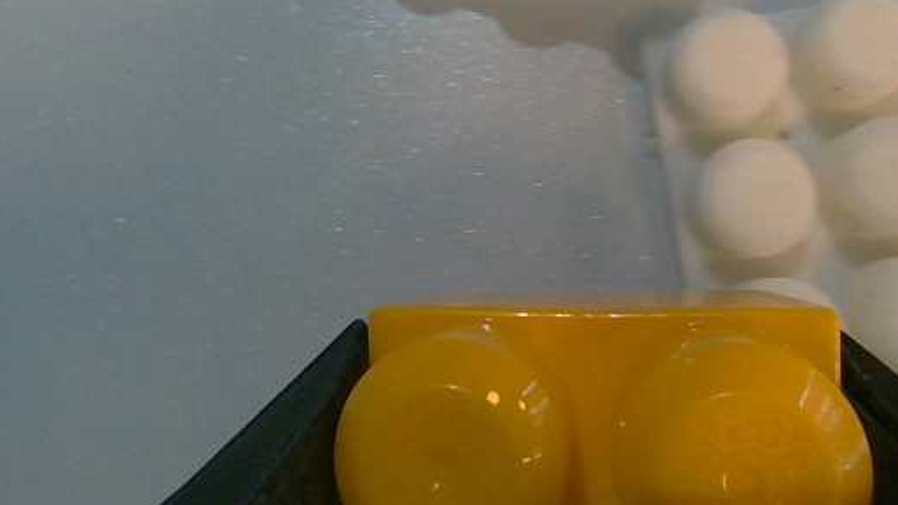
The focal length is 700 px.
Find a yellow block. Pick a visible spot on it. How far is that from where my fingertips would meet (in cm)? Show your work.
Where the fingertips would meet: at (587, 347), depth ≈ 10.2 cm
Yellow block: at (685, 427), depth ≈ 7.0 cm
Forward = object depth - fingertip depth = 7.0 - 10.2 = -3.2 cm
Right of the fingertips ≈ 0.7 cm
Down from the fingertips ≈ 0.1 cm
Total distance = sqrt(forward^2 + right^2 + down^2) = sqrt((-3.2)^2 + 0.7^2 + 0.1^2) = 3.3 cm
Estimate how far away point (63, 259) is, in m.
0.186
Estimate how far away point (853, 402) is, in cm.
8.4
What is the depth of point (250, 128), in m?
0.190
